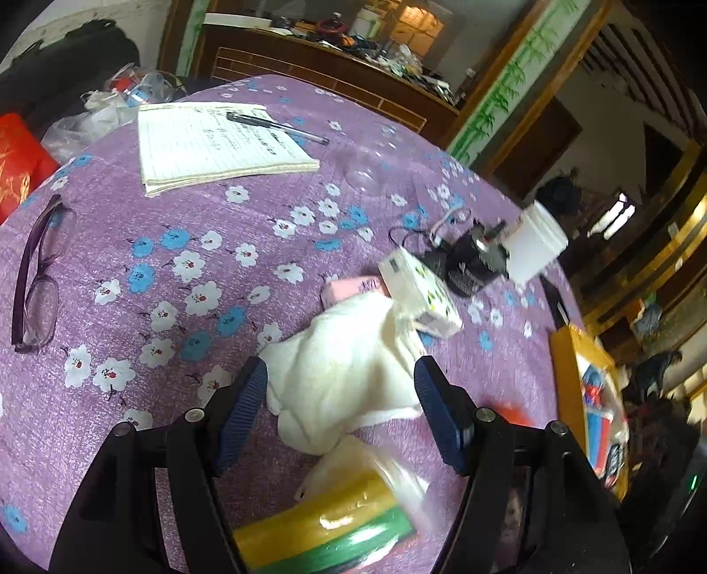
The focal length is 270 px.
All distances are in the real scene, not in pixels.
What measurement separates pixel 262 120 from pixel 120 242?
24.6 centimetres

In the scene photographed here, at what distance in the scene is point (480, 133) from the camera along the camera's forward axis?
101.7 centimetres

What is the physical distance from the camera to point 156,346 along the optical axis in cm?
12.7

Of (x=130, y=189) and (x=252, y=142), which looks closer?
(x=130, y=189)

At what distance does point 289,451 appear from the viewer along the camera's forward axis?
0.415 feet

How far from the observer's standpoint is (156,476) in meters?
0.09

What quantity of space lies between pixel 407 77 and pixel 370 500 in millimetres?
1206

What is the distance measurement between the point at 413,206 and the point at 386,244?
0.10 metres

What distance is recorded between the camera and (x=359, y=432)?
0.15 metres

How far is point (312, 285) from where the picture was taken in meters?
0.18

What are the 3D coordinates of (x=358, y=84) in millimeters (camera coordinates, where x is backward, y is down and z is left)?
(-828, -788, -72)

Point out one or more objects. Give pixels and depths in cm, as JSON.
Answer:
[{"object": "lined notepad", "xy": [216, 145], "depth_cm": 23.6}, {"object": "pink packet", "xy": [349, 288], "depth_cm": 17.8}, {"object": "white cloth", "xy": [344, 367], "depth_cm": 13.5}, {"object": "pen", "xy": [274, 125], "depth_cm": 30.5}, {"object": "white tub", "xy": [535, 242], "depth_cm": 29.5}]

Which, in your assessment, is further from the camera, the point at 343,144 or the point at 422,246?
the point at 343,144

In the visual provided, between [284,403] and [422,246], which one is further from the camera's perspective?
[422,246]

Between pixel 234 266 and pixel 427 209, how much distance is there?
10.33 inches

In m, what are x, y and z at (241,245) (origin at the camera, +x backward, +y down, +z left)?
(-0.190, -0.033, 0.072)

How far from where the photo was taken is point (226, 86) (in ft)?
1.12

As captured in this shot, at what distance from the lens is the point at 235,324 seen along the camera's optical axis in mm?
154
